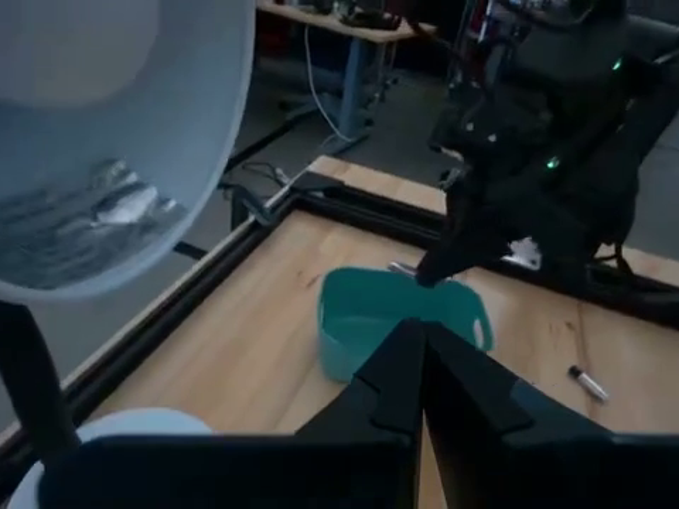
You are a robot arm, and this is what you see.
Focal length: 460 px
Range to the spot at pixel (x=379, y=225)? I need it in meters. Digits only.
0.612
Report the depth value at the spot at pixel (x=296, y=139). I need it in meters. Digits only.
2.886
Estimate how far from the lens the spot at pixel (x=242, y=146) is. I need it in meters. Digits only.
2.707
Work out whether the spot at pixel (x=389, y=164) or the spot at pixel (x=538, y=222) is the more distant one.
spot at pixel (x=389, y=164)
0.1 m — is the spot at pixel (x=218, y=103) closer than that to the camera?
No
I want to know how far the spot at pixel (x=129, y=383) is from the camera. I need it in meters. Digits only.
0.383
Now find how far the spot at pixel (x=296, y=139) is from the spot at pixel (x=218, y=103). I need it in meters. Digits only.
2.799
